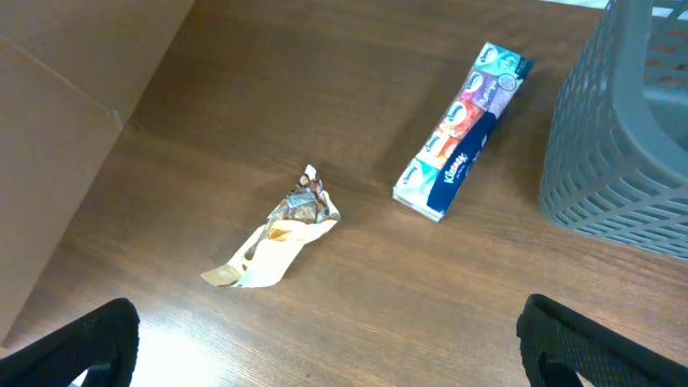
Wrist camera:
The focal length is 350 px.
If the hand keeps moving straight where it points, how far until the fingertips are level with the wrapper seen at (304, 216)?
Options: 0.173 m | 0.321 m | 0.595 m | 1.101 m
0.321 m
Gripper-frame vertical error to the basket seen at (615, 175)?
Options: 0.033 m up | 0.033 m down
0.033 m down
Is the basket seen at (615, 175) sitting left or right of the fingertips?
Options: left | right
right
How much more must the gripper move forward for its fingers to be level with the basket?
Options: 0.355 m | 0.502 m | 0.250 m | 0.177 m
0.177 m
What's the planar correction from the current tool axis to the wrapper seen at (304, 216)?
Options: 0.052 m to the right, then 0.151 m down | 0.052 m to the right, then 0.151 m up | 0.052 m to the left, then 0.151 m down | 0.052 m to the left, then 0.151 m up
0.052 m to the left, then 0.151 m down
